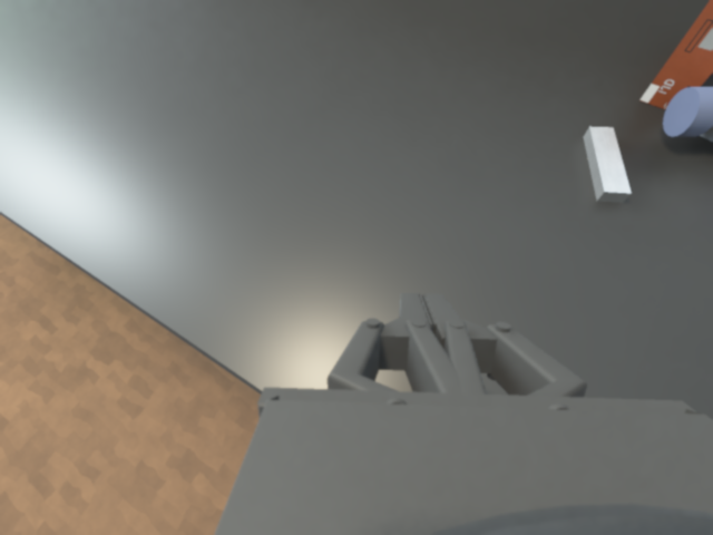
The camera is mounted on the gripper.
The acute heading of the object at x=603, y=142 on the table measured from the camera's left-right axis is 81°.
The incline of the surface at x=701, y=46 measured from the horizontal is 90°.
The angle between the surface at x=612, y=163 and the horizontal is 0°.
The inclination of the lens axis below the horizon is 61°.
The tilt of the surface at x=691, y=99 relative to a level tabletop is 90°.
